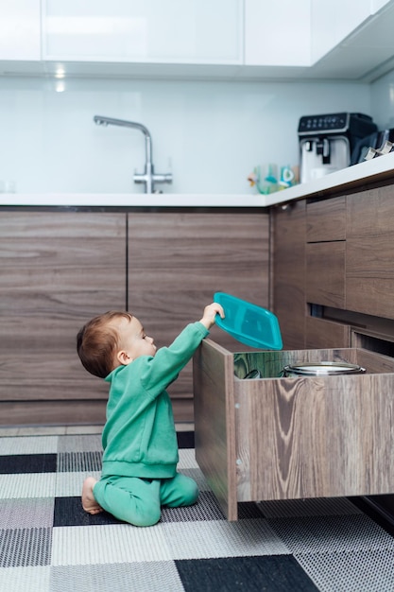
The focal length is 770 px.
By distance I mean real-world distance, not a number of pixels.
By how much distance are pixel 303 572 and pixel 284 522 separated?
0.90 ft

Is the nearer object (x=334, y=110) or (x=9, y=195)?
(x=9, y=195)

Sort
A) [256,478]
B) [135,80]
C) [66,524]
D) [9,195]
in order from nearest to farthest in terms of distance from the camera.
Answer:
[256,478], [66,524], [9,195], [135,80]

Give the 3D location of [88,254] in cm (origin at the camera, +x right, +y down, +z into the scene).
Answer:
(-38, -14, 269)

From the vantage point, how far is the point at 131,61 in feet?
9.52

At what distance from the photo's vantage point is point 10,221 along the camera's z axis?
8.72 feet

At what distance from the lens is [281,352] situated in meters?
1.81

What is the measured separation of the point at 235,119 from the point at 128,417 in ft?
6.06

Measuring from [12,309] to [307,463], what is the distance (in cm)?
152

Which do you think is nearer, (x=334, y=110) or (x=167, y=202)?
(x=167, y=202)

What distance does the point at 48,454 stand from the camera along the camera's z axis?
2318mm

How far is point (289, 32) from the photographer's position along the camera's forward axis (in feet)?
9.57

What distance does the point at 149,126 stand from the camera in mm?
3223

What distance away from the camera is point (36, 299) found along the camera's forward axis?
105 inches

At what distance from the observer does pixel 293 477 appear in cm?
143

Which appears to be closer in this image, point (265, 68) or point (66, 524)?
point (66, 524)

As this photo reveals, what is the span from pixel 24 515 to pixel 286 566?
642 millimetres

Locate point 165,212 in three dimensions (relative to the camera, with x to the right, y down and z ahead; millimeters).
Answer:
(-110, -294, 2715)

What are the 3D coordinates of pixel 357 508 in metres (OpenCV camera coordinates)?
(0.38, 0.50, 1.81)

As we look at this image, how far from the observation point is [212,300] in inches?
107

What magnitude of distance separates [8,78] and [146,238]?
101 cm

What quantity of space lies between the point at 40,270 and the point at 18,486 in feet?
2.96

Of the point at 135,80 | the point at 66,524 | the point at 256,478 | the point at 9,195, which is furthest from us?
the point at 135,80
